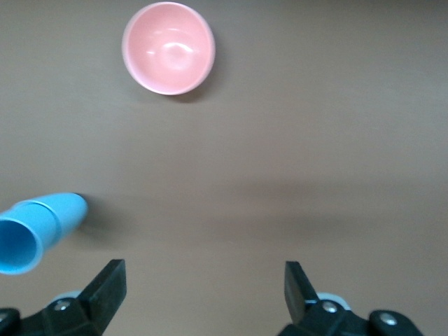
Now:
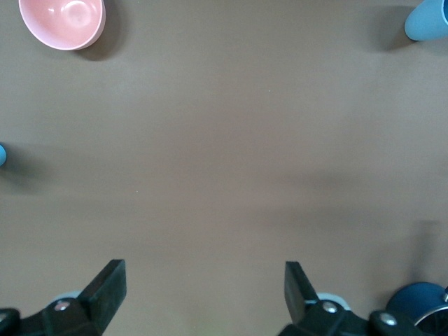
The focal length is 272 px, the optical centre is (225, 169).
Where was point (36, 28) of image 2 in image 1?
[137, 73]
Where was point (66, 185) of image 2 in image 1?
[150, 238]
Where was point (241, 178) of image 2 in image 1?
[343, 221]
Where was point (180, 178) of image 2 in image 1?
[279, 225]
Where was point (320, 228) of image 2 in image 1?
[429, 272]
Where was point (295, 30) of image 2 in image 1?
[401, 65]
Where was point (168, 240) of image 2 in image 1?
[262, 294]
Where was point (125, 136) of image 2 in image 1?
[219, 182]
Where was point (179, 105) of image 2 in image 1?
[279, 146]
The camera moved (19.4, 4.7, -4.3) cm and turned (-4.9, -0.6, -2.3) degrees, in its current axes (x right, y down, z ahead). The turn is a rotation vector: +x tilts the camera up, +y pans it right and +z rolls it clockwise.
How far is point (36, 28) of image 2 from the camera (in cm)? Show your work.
Same point in image 1: (137, 73)
Lens distortion: small
With the camera's turn undone = (137, 73) rotated by (4.9, 0.6, 2.3) degrees = (142, 43)
Disparity in x = 142 − 36 = 106 px
Pixels from centre = 142 − 225 = -83 px
Depth = (focal length × move right − pixels from centre × move ahead) ÷ disparity = (272 × 19.4 − (-83) × (-4.3)) ÷ 106 = (5276.8 − 356.9) ÷ 106 = 4919.9 ÷ 106 = 46.4 cm
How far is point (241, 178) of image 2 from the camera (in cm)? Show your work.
Same point in image 1: (343, 221)
Lens distortion: small
With the camera's turn undone = (343, 221) rotated by (4.9, 0.6, 2.3) degrees = (343, 202)
Disparity in x = 343 − 241 = 102 px
Pixels from centre = 343 − 225 = 118 px
Depth = (focal length × move right − pixels from centre × move ahead) ÷ disparity = (272 × 19.4 − 118 × (-4.3)) ÷ 102 = (5276.8 − (-507.4)) ÷ 102 = 5784.2 ÷ 102 = 56.7 cm
